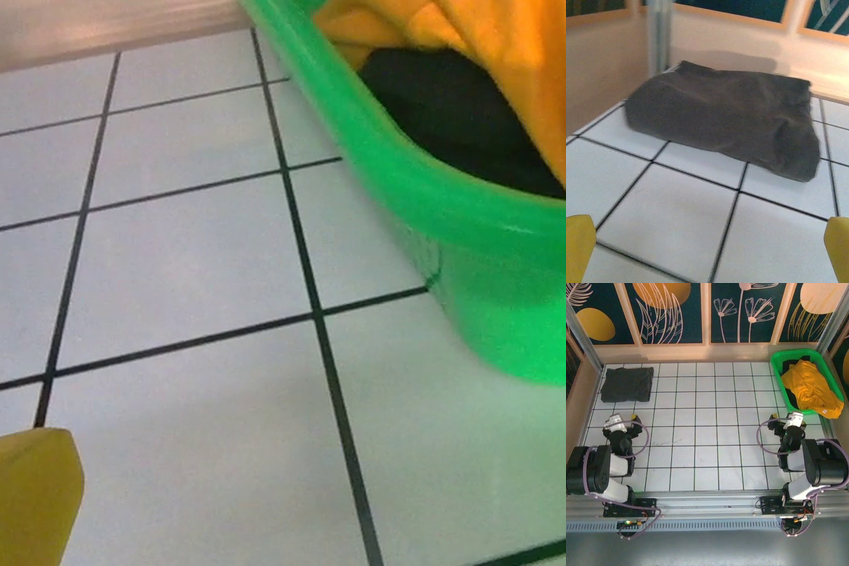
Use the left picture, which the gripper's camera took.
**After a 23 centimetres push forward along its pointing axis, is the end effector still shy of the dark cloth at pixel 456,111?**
No.

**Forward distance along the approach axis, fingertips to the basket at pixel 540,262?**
2.7 centimetres.

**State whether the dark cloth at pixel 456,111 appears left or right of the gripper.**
Right.

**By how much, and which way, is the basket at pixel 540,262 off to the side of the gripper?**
Right: 3.1 centimetres.

